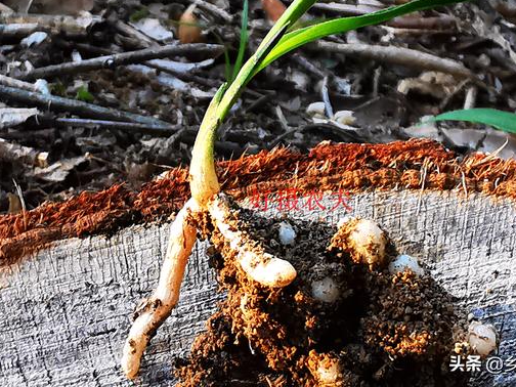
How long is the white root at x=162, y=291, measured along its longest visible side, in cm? 5.2 cm.
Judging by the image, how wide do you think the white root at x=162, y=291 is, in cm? 0.7 cm.
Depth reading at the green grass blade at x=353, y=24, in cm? 30.1 cm.
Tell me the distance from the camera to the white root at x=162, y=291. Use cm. 30.2 cm.
